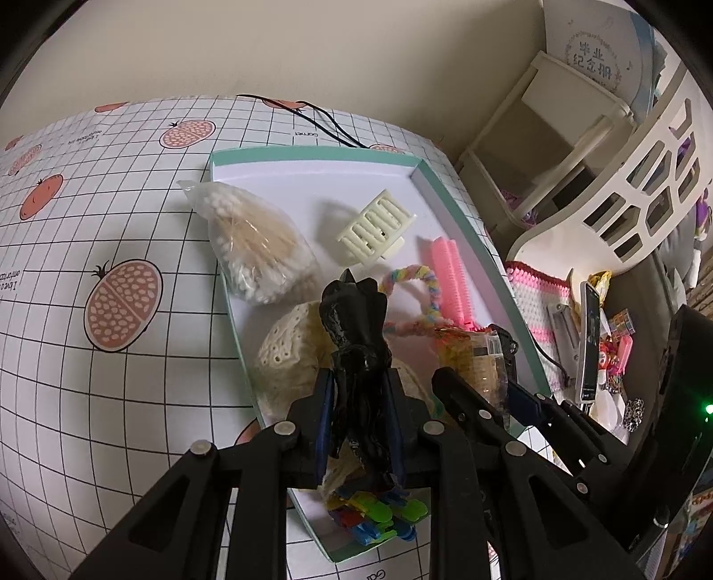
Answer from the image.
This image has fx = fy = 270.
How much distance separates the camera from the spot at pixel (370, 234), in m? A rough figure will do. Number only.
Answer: 0.18
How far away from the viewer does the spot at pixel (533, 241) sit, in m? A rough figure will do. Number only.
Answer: 0.28
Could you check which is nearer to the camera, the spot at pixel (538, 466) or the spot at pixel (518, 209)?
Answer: spot at pixel (538, 466)
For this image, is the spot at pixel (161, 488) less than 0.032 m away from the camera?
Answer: no
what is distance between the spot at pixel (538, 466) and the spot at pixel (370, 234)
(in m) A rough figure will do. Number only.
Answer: 0.16
